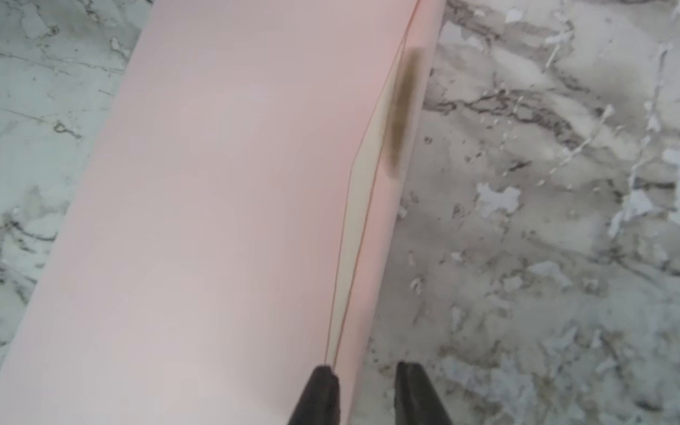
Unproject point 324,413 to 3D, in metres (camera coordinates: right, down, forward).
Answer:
(-0.003, 0.039, 0.081)

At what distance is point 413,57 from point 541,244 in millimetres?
76

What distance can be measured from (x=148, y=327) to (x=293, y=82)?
91 millimetres

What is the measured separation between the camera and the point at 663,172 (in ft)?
0.397

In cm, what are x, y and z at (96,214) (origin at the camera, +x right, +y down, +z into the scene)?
(-8.3, 0.0, 13.0)

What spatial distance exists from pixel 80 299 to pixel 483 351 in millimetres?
132

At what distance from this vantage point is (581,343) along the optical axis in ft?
0.379

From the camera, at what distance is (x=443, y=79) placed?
0.426 feet

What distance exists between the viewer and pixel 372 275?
122mm

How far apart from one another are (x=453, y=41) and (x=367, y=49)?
0.033 meters

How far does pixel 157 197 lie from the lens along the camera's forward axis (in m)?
0.129

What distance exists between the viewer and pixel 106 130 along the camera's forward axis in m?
0.135

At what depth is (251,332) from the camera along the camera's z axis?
12.2cm

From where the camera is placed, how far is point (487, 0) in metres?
0.133

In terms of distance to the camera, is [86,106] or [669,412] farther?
[86,106]

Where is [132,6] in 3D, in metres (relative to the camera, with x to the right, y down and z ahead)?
(-0.081, -0.076, 0.141)

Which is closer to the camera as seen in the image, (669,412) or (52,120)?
(669,412)

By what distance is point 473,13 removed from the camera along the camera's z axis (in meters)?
0.132
